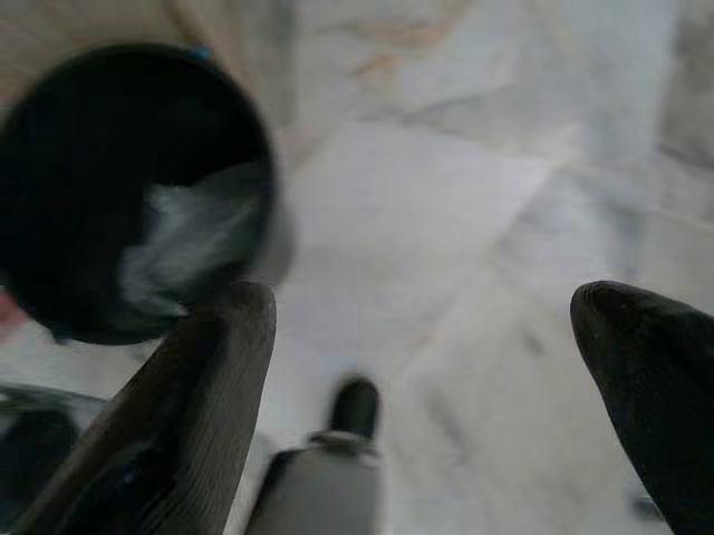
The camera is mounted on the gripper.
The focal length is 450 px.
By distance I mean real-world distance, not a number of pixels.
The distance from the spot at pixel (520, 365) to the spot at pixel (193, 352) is 66.5 cm.
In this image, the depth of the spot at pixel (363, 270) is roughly 68.4 cm.
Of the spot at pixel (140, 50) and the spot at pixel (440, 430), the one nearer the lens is the spot at pixel (140, 50).
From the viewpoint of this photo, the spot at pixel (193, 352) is 6.8 cm away.
